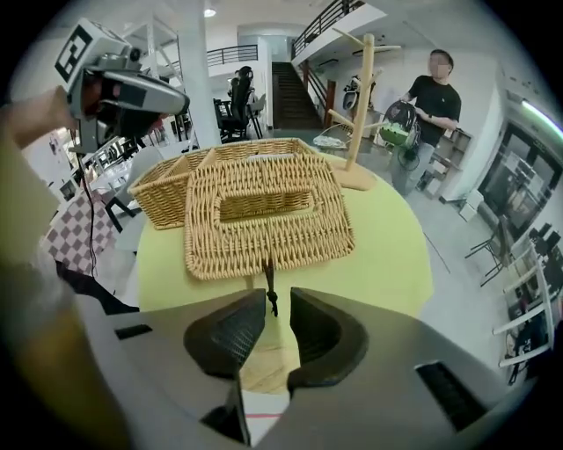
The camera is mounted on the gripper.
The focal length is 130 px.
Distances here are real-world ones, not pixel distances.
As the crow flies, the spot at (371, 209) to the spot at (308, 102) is 4.43 metres.
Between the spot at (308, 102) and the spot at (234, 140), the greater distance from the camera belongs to the spot at (308, 102).
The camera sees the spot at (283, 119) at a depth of 2.88 metres.
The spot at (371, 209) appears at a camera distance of 0.24 metres.
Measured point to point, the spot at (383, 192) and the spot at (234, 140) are 2.07 metres apart.
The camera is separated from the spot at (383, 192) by 0.27 metres.
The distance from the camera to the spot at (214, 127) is 1.25 metres.
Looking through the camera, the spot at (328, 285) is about 0.16 metres away.
